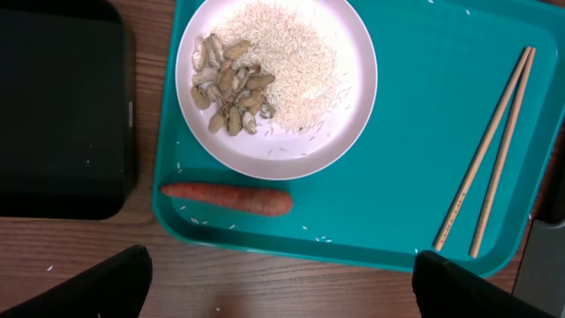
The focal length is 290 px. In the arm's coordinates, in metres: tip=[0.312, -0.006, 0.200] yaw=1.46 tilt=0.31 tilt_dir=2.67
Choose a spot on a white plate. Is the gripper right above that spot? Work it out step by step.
White plate: at (281, 155)
Going straight down, the gripper lands at: (261, 160)
Offset right in the picture ~ 0.021 m
Offset up in the picture ~ 0.004 m
Picture right, in the arm's axes = (cos(yaw), sin(yaw)) = (cos(1.46), sin(1.46)) = (0.111, 0.994)
Picture up, in the arm's axes = (-sin(yaw), cos(yaw)) = (-0.994, 0.111)
Move = offset right * picture right + offset up * picture up = 0.021 * (0.111, 0.994) + 0.004 * (-0.994, 0.111) = (-0.002, 0.021) m
Target = tip + move = (0.312, -0.006) + (-0.002, 0.021) = (0.310, 0.015) m
Distance to move = sqrt((-0.002)**2 + 0.021**2) = 0.021 m
Lined up (within 0.02 m)? 0.021 >= 0.02, so no
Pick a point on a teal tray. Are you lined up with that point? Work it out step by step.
Teal tray: at (372, 203)
Going straight down, the gripper lands at: (261, 160)
Offset right in the picture ~ 0.123 m
Offset up in the picture ~ -0.051 m
Picture right, in the arm's axes = (cos(yaw), sin(yaw)) = (cos(1.46), sin(1.46)) = (0.111, 0.994)
Picture up, in the arm's axes = (-sin(yaw), cos(yaw)) = (-0.994, 0.111)
Move = offset right * picture right + offset up * picture up = 0.123 * (0.111, 0.994) + (-0.051) * (-0.994, 0.111) = (0.064, 0.117) m
Target = tip + move = (0.312, -0.006) + (0.064, 0.117) = (0.376, 0.111) m
Distance to move = sqrt(0.064**2 + 0.117**2) = 0.133 m
Lined up (within 0.02 m)? 0.133 >= 0.02, so no
